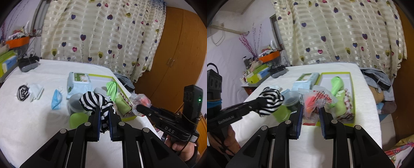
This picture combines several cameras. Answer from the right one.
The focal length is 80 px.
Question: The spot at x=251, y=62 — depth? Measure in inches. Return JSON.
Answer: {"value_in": 41.1}

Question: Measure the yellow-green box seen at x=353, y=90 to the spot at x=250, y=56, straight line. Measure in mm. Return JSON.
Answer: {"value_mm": 1530}

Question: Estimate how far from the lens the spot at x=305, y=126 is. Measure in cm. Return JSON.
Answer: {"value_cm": 22.7}

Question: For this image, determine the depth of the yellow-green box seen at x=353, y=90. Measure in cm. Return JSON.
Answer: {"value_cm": 25.9}

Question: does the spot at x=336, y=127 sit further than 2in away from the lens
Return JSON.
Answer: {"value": true}

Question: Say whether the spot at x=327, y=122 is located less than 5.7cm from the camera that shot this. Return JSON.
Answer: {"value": false}

